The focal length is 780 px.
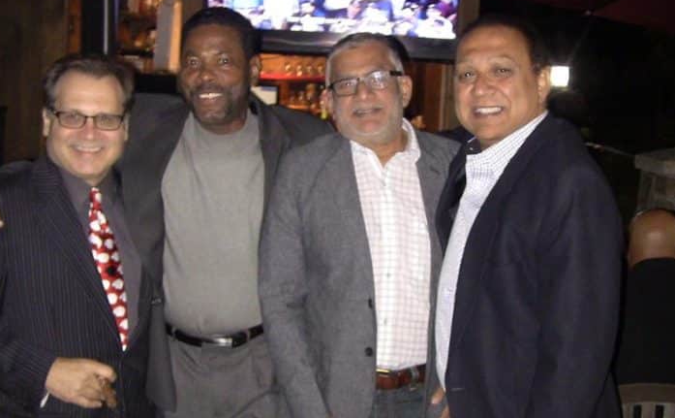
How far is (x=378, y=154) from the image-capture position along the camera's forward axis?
247cm

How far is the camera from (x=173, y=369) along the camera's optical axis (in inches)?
106

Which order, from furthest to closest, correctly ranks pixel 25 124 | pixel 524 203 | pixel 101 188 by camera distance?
pixel 25 124
pixel 101 188
pixel 524 203

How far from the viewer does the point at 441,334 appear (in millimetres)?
2153

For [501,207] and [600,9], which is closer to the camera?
[501,207]

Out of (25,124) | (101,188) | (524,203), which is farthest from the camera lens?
(25,124)

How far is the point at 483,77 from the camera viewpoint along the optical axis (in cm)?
202

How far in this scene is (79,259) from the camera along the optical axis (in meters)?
2.01

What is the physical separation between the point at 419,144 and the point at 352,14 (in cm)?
252

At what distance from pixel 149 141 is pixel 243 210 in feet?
1.36

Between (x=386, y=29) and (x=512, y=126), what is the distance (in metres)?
2.99

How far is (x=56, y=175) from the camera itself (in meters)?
2.08

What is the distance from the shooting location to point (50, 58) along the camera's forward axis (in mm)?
4856

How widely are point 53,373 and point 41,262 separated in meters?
0.28

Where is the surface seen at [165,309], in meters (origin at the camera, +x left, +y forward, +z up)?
(0.59, 2.70, -0.35)

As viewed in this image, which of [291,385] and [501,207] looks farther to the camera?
[291,385]

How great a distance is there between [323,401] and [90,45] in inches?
124

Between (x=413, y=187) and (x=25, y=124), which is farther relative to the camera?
(x=25, y=124)

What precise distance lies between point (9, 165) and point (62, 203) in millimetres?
335

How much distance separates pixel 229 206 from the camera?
2.68 metres

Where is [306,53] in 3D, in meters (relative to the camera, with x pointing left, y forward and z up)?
(0.19, 4.87, 0.96)

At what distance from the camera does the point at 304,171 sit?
2405 millimetres

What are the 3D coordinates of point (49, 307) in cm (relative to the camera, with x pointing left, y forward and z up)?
(72, 198, -25)
